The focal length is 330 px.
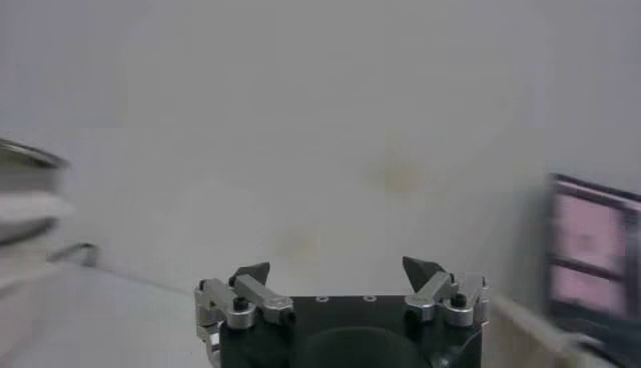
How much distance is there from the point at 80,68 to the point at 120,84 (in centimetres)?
8.2

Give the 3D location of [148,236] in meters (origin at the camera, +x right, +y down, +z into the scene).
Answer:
(-0.335, 0.089, 0.630)

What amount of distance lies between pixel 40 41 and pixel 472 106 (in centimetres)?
84.8

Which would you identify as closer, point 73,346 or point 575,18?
point 73,346

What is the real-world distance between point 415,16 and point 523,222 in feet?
1.50

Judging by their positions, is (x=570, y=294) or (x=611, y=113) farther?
(x=611, y=113)

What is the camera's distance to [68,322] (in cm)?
45.1

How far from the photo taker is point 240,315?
144 mm

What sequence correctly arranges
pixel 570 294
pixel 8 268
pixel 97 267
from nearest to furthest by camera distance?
pixel 8 268, pixel 570 294, pixel 97 267

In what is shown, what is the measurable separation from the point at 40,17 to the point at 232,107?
40.6 centimetres

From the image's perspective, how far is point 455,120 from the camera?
25.44 inches

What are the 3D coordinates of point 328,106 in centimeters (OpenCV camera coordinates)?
(1.0, -16.2, 64.0)

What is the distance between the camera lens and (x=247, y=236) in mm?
638

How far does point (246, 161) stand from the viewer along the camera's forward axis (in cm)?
64.1

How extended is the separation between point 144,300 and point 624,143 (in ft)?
3.14

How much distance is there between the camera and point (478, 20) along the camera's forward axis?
634 mm

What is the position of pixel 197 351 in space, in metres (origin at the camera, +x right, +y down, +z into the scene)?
(-0.179, 0.230, 0.467)

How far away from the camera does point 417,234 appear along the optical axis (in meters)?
0.65

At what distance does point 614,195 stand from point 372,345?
2.374ft

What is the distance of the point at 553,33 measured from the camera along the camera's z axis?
0.64 m

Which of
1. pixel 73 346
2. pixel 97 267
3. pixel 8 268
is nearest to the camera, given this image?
pixel 8 268

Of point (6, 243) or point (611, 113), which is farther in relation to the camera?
point (611, 113)

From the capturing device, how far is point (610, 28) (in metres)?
0.64
